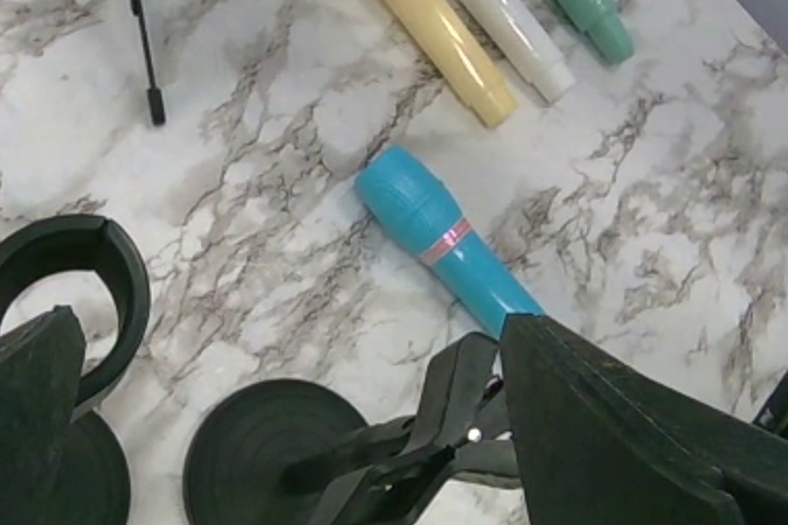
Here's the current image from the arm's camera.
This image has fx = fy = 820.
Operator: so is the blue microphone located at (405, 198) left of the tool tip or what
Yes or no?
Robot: No
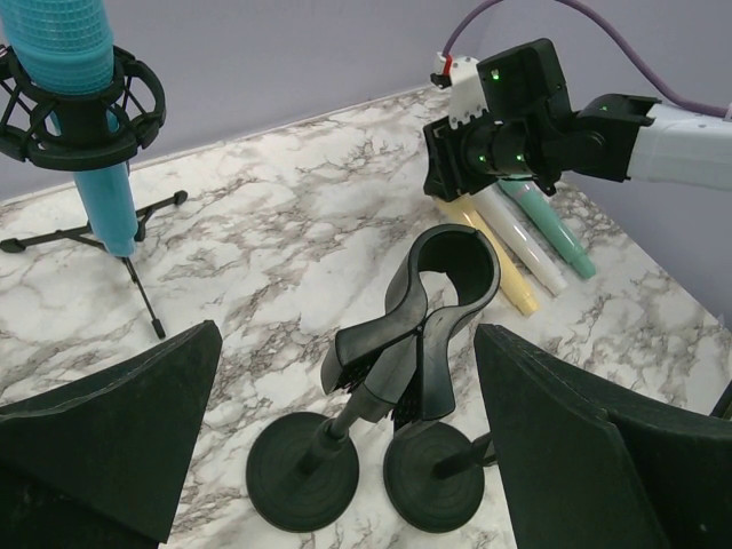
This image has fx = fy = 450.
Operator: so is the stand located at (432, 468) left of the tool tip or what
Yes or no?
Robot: No
